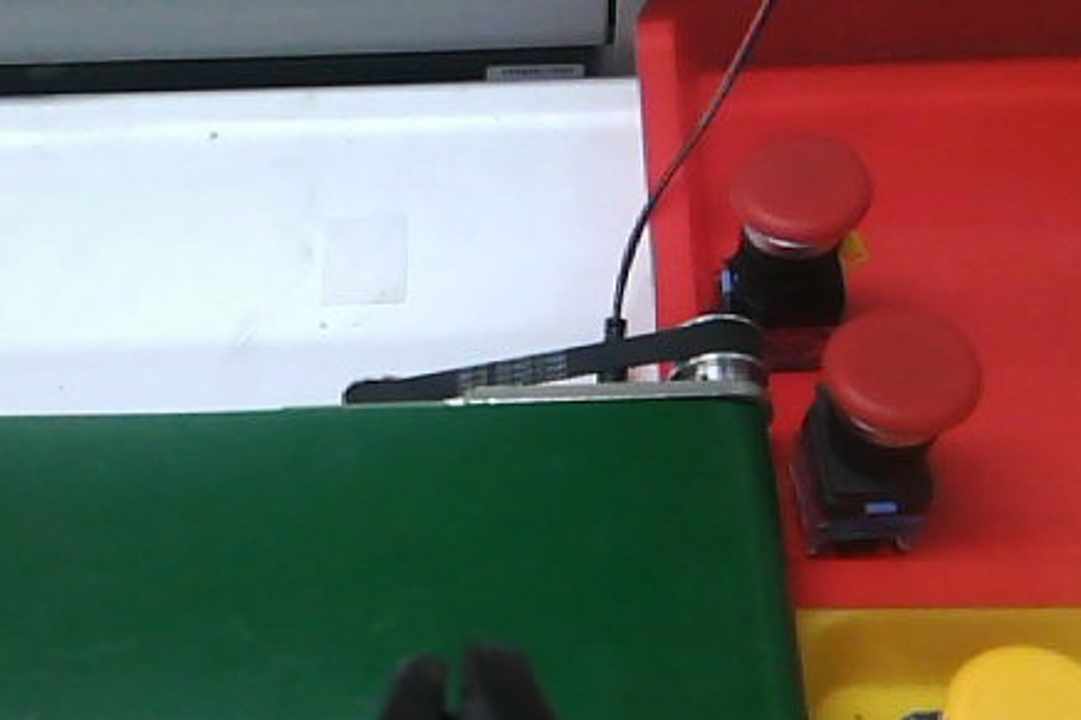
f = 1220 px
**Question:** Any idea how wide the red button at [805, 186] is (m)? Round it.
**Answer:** roughly 0.04m

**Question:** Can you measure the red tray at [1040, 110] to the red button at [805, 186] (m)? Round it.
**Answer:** roughly 0.16m

